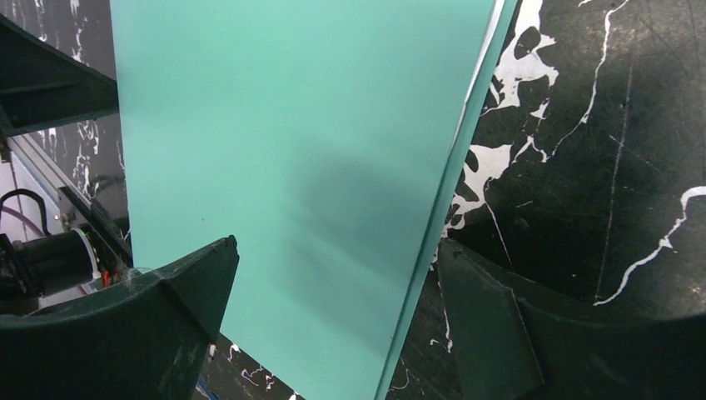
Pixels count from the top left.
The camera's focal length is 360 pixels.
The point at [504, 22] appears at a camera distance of 12 cm.
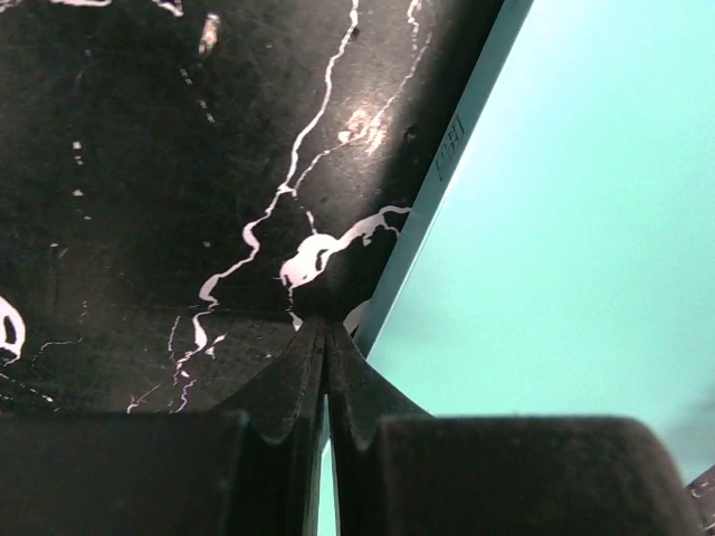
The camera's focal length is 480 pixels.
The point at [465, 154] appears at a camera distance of 12 cm.
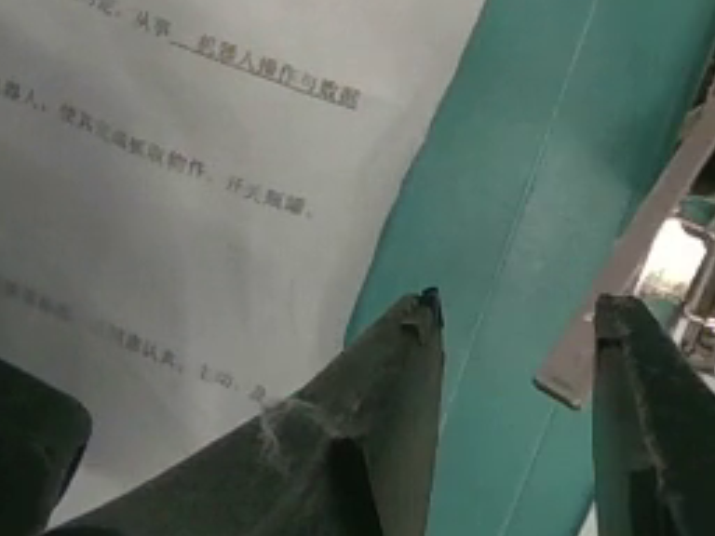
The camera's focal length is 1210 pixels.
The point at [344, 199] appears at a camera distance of 25 cm.
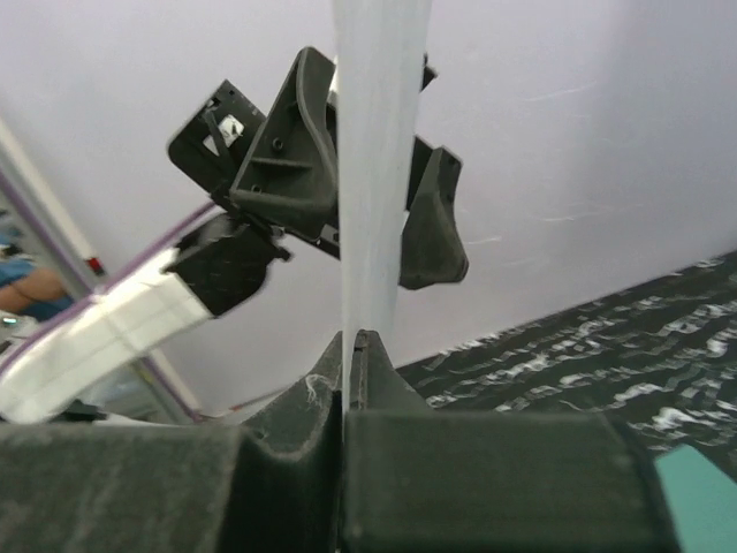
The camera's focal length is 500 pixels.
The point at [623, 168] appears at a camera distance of 74 cm.
